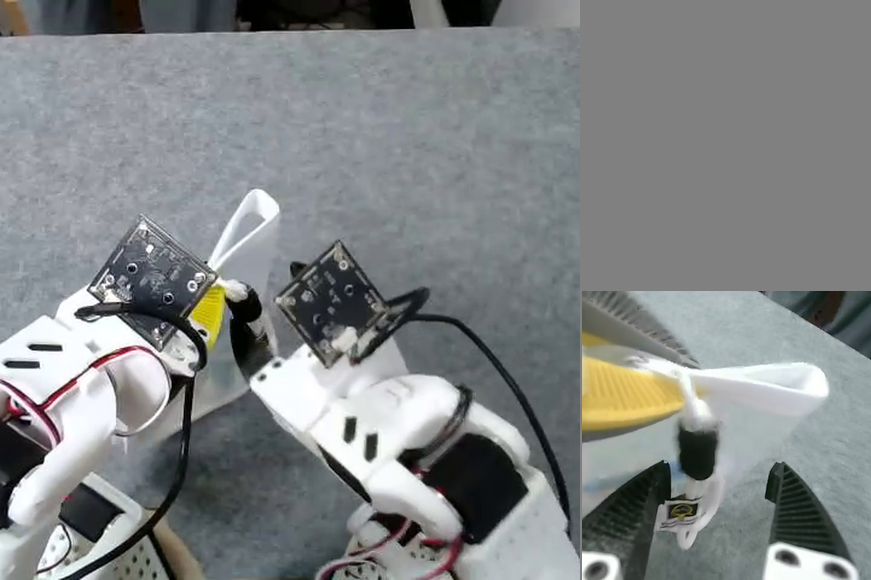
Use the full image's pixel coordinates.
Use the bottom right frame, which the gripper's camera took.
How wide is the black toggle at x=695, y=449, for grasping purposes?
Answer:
1.6 cm.
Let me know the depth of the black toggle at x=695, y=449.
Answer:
12.1 cm.
